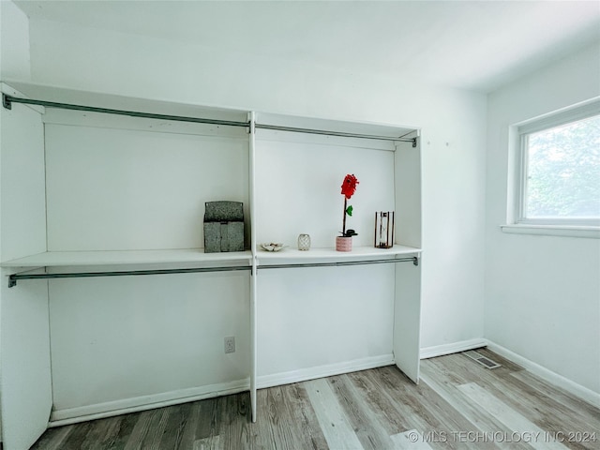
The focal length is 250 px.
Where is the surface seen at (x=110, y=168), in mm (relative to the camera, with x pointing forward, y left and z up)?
(1479, 1142, 341)

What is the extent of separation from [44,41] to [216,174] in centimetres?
115

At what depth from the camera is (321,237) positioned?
72.7 inches

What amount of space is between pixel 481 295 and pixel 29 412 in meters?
3.29

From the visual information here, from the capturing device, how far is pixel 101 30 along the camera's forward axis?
4.76 feet

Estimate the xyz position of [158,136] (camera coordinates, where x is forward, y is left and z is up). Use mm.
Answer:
(1538, 883, 554)

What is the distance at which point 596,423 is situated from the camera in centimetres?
145

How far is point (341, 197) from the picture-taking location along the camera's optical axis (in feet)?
6.17

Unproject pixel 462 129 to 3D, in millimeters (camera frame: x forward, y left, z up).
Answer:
(2201, -1456, 852)

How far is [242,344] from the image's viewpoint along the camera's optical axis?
67.2 inches

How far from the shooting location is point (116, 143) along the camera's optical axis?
148 centimetres

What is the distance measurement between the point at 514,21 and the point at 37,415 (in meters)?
3.42

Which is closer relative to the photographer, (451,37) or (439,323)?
(451,37)

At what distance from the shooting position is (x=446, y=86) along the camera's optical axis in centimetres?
213

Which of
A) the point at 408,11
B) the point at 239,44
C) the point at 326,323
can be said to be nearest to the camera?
the point at 408,11

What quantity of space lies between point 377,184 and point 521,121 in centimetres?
130

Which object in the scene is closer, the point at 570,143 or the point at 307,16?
the point at 307,16

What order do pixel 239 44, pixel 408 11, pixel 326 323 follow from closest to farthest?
pixel 408 11
pixel 239 44
pixel 326 323

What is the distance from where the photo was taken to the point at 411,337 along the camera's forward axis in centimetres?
185

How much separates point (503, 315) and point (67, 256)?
3196 millimetres

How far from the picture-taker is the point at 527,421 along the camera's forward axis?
1.48 m

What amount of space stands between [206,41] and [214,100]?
0.35m

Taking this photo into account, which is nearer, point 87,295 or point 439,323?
point 87,295
